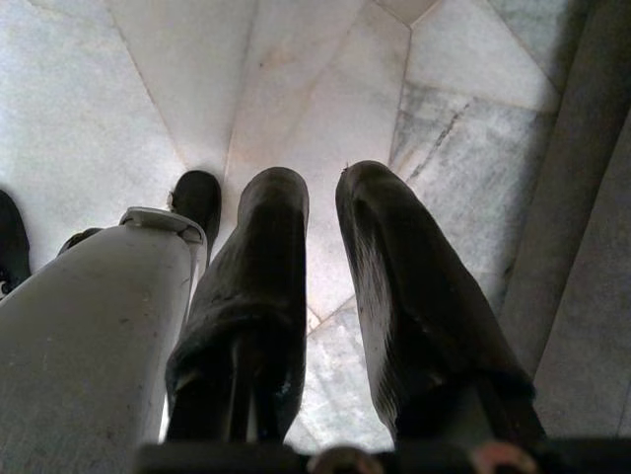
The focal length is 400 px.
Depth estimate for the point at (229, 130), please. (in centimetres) 62.0 cm.
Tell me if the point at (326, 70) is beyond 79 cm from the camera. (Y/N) N.
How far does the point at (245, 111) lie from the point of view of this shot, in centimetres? 62.0 cm.
